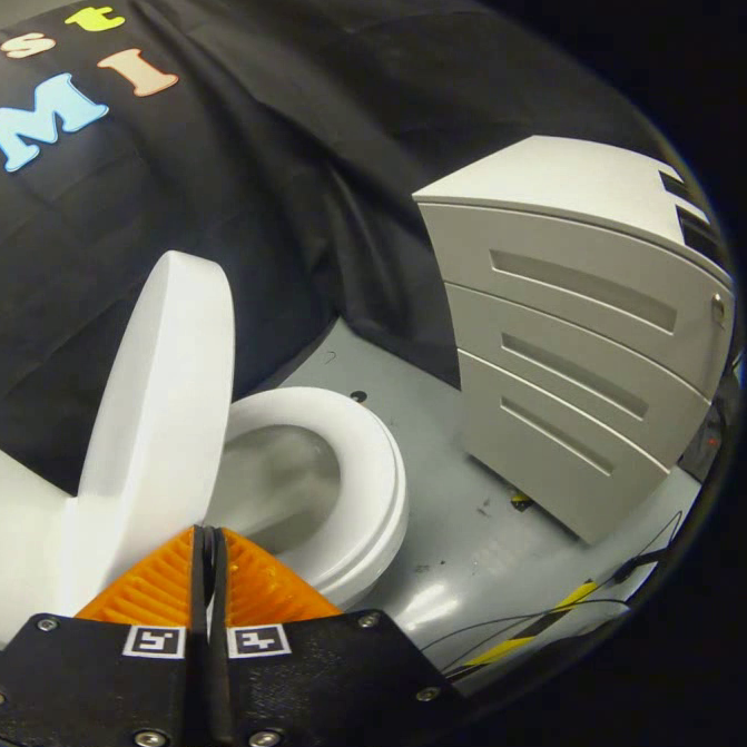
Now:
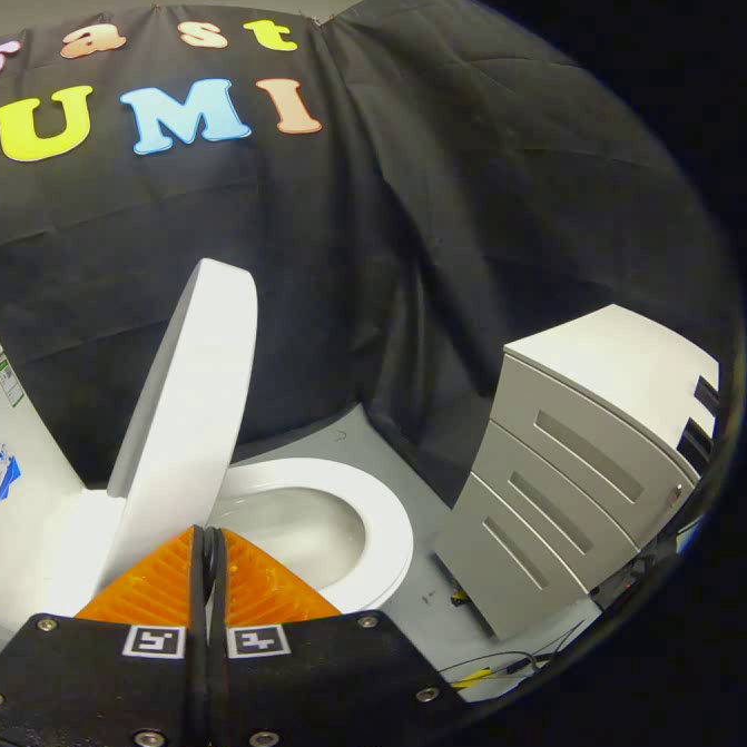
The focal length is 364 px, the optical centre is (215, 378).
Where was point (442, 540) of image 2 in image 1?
[470, 437]
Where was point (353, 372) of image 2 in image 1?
[320, 289]
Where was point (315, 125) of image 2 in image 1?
[171, 78]
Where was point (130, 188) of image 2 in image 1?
[19, 205]
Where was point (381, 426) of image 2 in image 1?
[366, 332]
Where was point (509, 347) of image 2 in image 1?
[420, 195]
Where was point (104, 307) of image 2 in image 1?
[45, 320]
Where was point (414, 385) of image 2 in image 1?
[385, 286]
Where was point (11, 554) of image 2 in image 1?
[1, 578]
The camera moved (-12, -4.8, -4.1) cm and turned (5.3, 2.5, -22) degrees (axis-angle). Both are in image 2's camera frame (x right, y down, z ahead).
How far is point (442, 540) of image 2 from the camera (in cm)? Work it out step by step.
Same point in image 1: (470, 437)
Lens distortion: too large to triangulate
Depth by eye ≈ 60.6 cm
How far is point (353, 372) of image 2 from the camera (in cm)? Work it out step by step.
Same point in image 1: (320, 289)
Lens distortion: too large to triangulate
Depth by eye ≈ 132.1 cm
